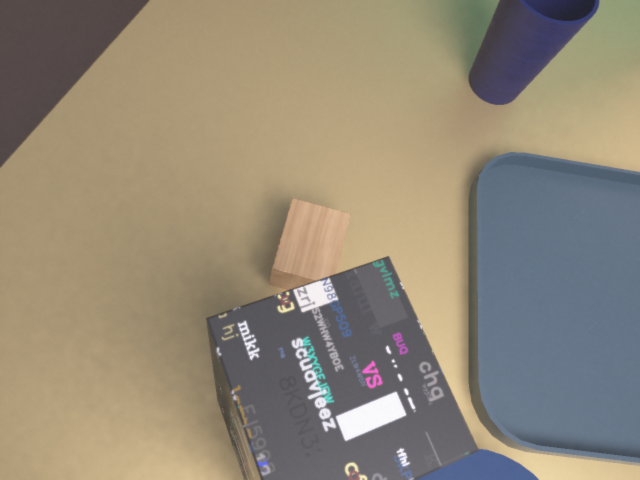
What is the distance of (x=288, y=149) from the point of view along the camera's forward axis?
17.89 inches

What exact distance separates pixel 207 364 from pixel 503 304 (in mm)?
213

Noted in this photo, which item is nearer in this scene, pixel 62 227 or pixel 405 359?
pixel 405 359

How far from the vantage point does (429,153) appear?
471mm

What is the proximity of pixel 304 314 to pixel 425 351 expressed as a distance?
44mm

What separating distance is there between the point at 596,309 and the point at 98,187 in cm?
37.3

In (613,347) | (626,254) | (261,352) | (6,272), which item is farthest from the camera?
(626,254)

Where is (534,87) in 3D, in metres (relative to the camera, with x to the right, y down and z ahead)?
(0.187, -0.133, 0.514)

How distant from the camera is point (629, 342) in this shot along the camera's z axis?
1.404ft

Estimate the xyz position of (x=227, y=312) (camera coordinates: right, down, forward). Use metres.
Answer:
(-0.031, 0.024, 0.199)

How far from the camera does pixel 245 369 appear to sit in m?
0.19

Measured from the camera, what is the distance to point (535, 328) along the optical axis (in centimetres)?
42.2

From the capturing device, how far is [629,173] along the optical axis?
47.0 centimetres

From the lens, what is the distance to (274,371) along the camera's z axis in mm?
193

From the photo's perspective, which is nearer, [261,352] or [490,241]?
[261,352]

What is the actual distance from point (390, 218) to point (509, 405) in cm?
15.5

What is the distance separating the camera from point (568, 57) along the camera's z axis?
533 mm
